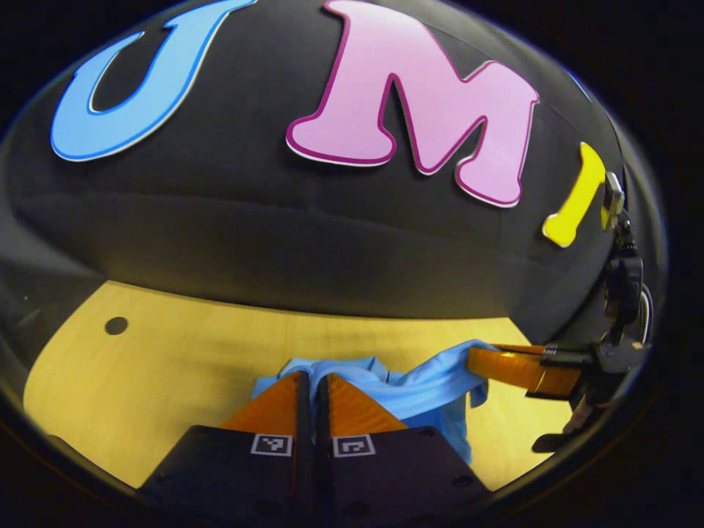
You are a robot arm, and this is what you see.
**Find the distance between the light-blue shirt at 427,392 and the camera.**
16.0 centimetres.

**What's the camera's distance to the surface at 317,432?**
7.1 centimetres.

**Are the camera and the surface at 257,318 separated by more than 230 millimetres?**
Yes.

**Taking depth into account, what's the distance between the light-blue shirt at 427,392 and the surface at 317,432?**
12.5 centimetres.

